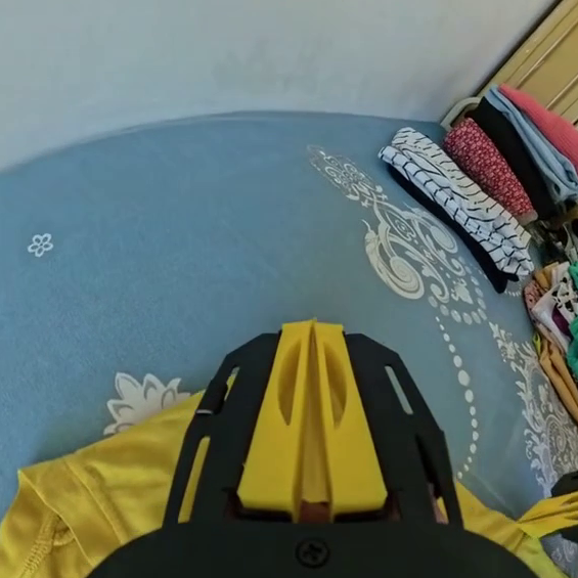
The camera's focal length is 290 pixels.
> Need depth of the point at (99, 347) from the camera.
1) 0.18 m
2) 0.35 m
1)
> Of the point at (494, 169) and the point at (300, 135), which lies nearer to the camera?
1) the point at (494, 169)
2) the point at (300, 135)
2)
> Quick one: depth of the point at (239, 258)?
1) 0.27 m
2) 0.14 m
1)
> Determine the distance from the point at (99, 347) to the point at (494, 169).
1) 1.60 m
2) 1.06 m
2)
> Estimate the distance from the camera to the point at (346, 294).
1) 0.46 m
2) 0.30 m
2)
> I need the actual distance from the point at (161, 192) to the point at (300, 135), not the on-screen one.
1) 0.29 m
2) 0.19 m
1)
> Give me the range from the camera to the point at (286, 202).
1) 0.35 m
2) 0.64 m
1)
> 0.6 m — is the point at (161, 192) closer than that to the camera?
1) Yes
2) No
1)
